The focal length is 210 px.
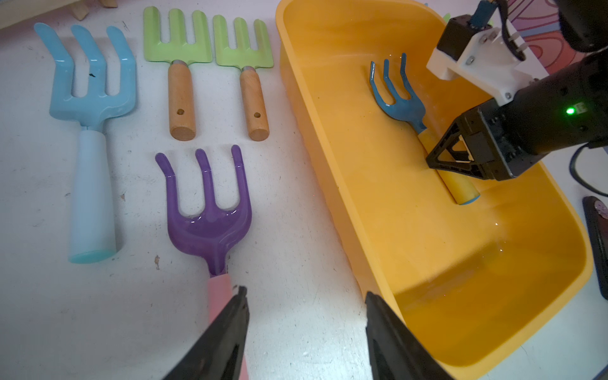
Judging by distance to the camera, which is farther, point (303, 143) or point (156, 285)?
point (303, 143)

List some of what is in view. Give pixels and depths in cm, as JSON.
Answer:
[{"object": "hand rake", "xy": [399, 105], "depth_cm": 30.0}, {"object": "pink handle", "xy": [220, 296], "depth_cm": 16.5}, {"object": "light blue rake", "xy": [89, 99], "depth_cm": 19.9}]

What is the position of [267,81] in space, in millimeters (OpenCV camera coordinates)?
(-46, -125, 267)

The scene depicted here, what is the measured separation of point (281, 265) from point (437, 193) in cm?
21.2

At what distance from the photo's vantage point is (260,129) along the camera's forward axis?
212mm

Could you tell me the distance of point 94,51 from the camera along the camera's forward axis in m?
0.210

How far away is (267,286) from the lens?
0.189 meters

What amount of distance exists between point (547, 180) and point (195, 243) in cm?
35.8

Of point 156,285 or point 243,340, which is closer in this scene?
point 243,340

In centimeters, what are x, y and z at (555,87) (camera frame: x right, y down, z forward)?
(19.6, -7.3, 16.5)

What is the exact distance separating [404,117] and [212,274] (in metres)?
0.294

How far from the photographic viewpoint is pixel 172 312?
0.166m

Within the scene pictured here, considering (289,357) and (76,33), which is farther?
(76,33)

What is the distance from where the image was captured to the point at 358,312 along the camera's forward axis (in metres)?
0.199

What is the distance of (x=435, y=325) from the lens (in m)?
0.191

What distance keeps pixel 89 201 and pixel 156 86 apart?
13.0 cm

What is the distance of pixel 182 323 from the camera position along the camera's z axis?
0.541 feet

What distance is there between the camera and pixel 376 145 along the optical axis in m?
0.273
